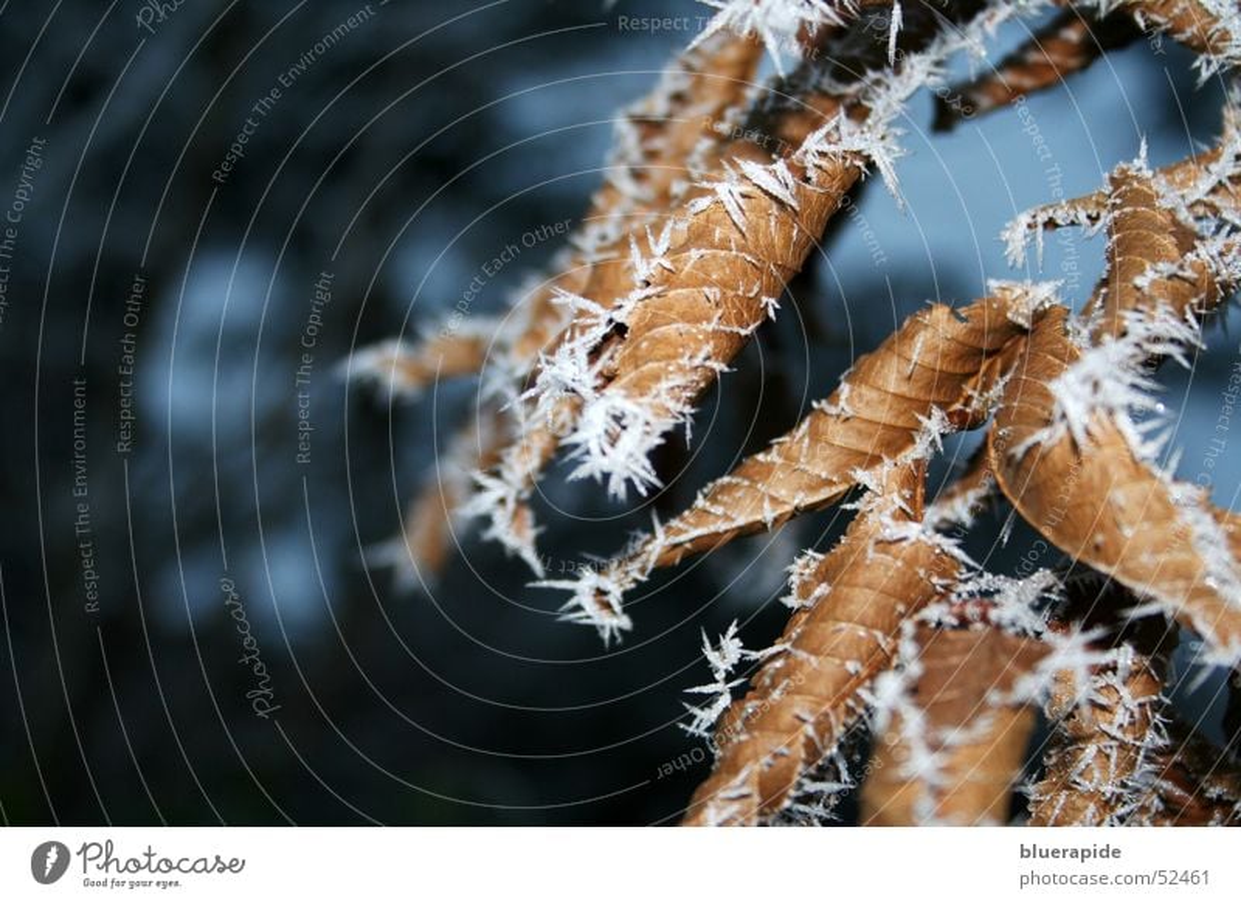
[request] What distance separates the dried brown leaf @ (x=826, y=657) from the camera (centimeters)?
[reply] About 18.1 centimeters.
